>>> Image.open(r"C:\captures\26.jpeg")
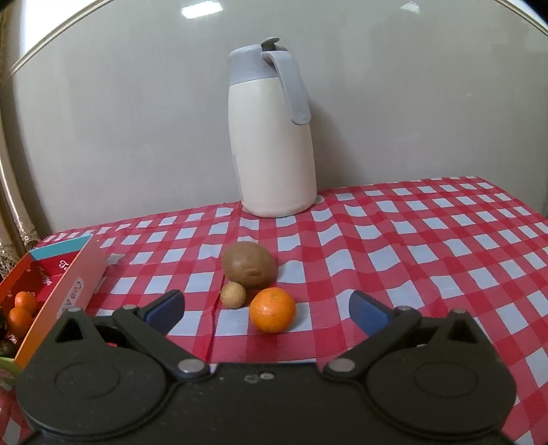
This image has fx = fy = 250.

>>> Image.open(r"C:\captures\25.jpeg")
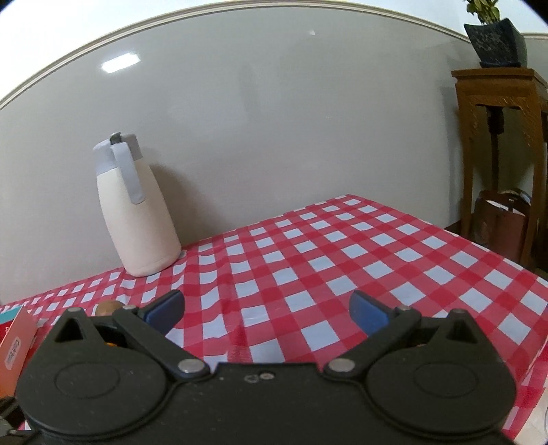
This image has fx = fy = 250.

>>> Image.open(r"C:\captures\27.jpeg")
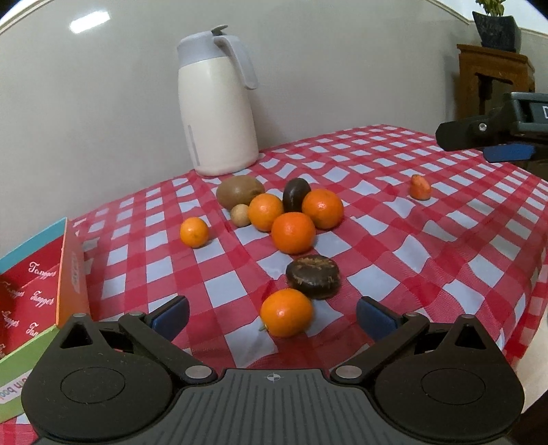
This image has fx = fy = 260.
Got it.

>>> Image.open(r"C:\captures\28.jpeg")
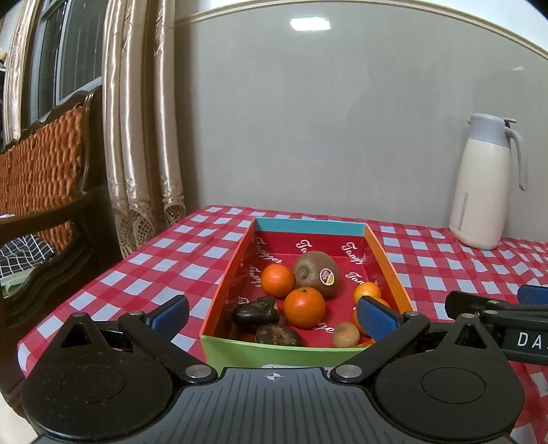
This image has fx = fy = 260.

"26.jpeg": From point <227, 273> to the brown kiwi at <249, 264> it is 2.5 cm.
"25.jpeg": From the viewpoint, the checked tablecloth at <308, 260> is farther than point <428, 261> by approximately 8.4 cm.
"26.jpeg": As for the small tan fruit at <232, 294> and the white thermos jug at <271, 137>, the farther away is the white thermos jug.
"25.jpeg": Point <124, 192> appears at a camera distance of 37.7 cm.
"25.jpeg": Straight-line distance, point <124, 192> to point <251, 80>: 35.8 cm.
